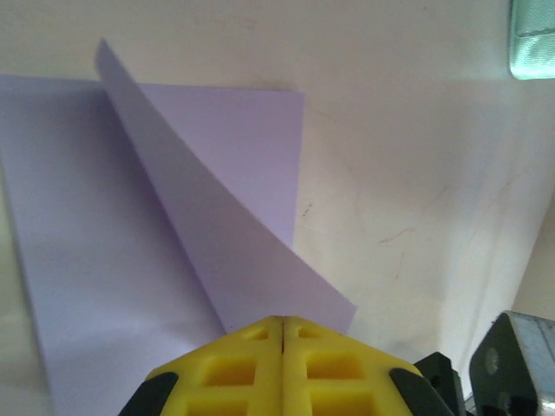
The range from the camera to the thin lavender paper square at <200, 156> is 11.5 cm.
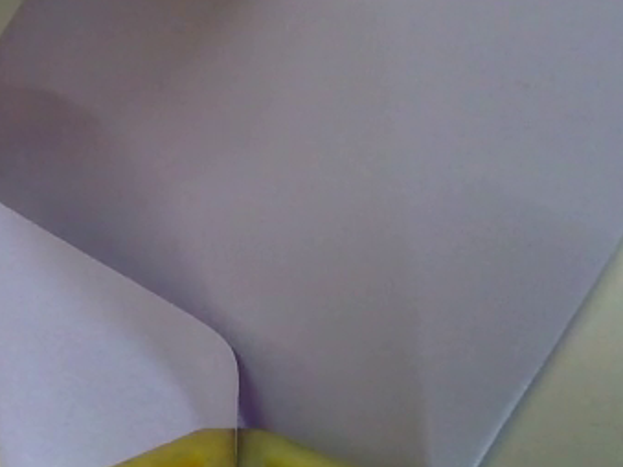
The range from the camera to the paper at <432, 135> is 8.6 cm.
